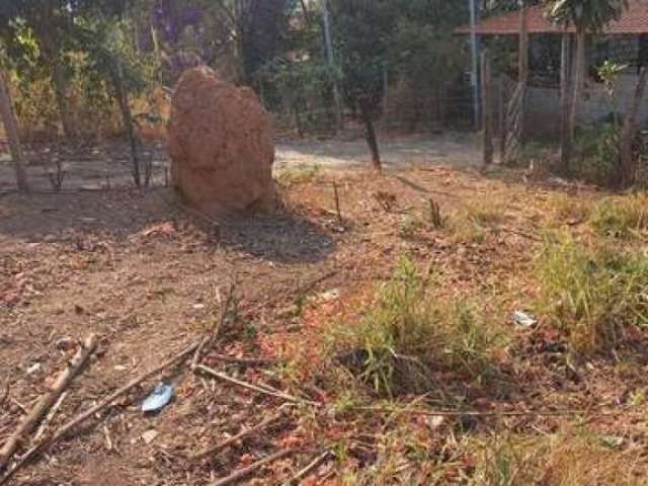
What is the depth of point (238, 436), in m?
3.227
